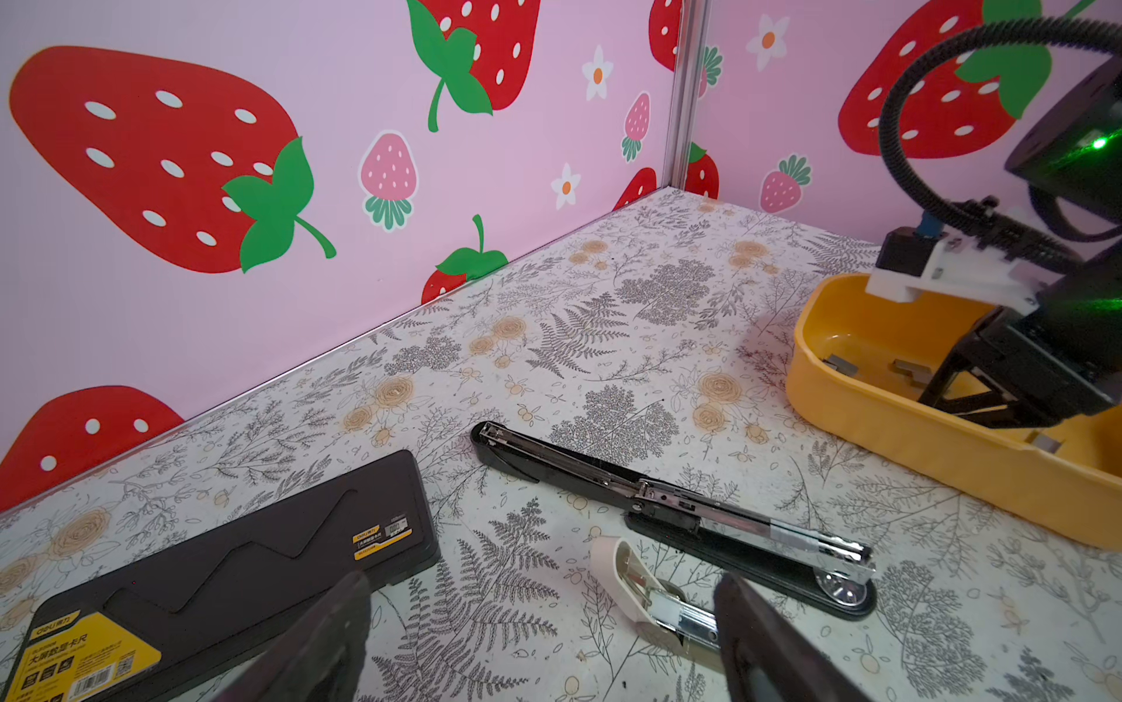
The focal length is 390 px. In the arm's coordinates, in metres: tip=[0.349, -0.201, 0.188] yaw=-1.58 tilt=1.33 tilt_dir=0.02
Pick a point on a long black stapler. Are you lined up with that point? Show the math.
Long black stapler: at (812, 564)
Going straight down, the gripper lands: below the image
Gap right in the image ≈ 0.149 m
Gap up in the image ≈ 0.068 m
Image right, in the arm's axes = (cos(yaw), sin(yaw)) = (cos(-1.58), sin(-1.58)) = (-0.009, -1.000)
Image up, in the arm's axes = (-sin(yaw), cos(yaw)) = (1.000, -0.009)
Move = gap right · image right + gap up · image up = 0.149 · (-0.009, -1.000) + 0.068 · (1.000, -0.009) = (0.067, -0.150) m
New position = tip + move = (0.349, -0.201) + (0.067, -0.150) = (0.416, -0.351) m
Length of the move = √(0.067² + (-0.150)²) = 0.164 m
Lined up (within 0.02 m)? 0.164 ≥ 0.02, so no
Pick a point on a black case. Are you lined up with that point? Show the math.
Black case: at (212, 595)
Going straight down, the gripper lands: below the image
Gap right in the image ≈ -0.232 m
Gap up in the image ≈ 0.067 m
Image right, in the arm's axes = (cos(yaw), sin(yaw)) = (cos(-1.58), sin(-1.58)) = (-0.009, -1.000)
Image up, in the arm's axes = (-sin(yaw), cos(yaw)) = (1.000, -0.009)
Move = gap right · image right + gap up · image up = -0.232 · (-0.009, -1.000) + 0.067 · (1.000, -0.009) = (0.069, 0.231) m
New position = tip + move = (0.349, -0.201) + (0.069, 0.231) = (0.418, 0.030) m
Length of the move = √(0.069² + 0.231²) = 0.241 m
Lined up (within 0.02 m)? 0.241 ≥ 0.02, so no
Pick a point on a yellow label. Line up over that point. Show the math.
Yellow label: at (91, 656)
Going straight down, the gripper lands: below the image
Gap right in the image ≈ -0.288 m
Gap up in the image ≈ 0.037 m
Image right, in the arm's axes = (cos(yaw), sin(yaw)) = (cos(-1.58), sin(-1.58)) = (-0.009, -1.000)
Image up, in the arm's axes = (-sin(yaw), cos(yaw)) = (1.000, -0.009)
Move = gap right · image right + gap up · image up = -0.288 · (-0.009, -1.000) + 0.037 · (1.000, -0.009) = (0.040, 0.288) m
New position = tip + move = (0.349, -0.201) + (0.040, 0.288) = (0.389, 0.087) m
Length of the move = √(0.040² + 0.288²) = 0.291 m
Lined up already (within 0.02 m)? 0.291 ≥ 0.02, so no
